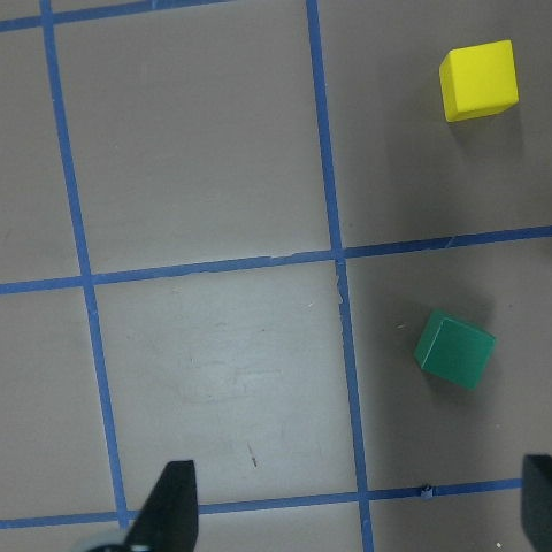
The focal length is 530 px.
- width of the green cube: 5.7cm
